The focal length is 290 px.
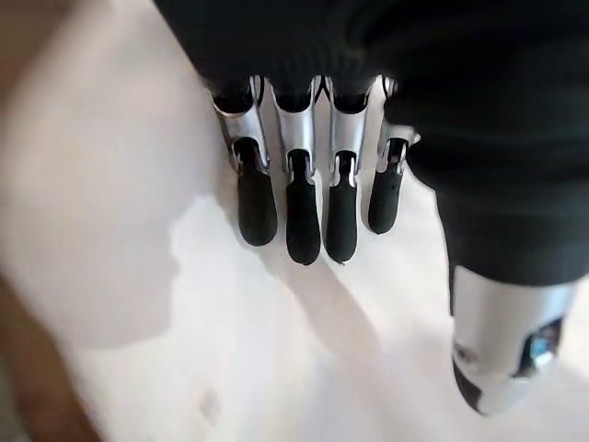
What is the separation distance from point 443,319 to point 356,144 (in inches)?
4.15

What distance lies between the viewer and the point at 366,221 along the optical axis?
16.2 centimetres

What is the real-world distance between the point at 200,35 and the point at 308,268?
112 millimetres

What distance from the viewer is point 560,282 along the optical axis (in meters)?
0.06

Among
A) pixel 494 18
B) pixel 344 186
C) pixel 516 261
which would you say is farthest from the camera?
pixel 344 186

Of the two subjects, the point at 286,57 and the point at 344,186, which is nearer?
the point at 286,57

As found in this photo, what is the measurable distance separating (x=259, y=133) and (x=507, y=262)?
100 mm

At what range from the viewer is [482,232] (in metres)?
0.06

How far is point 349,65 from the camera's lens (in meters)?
0.06

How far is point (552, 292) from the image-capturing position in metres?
0.07

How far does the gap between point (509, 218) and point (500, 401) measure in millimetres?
61

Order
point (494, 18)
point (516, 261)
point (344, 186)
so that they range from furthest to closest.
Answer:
point (344, 186) > point (516, 261) > point (494, 18)

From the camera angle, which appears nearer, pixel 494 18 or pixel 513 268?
pixel 494 18

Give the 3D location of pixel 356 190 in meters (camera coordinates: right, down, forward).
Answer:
(0.030, -0.025, 0.153)

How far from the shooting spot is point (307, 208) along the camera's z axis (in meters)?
0.15

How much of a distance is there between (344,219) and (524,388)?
9.6 cm

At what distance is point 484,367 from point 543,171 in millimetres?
59

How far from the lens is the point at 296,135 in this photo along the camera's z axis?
132 millimetres

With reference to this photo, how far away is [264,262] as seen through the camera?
0.496 ft

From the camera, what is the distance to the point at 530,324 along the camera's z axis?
71 mm

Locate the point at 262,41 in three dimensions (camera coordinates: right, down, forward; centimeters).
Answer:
(-0.8, -4.2, 6.2)

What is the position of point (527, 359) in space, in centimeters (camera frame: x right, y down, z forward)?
(5.9, 3.2, 7.5)

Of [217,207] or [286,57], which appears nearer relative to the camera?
[286,57]
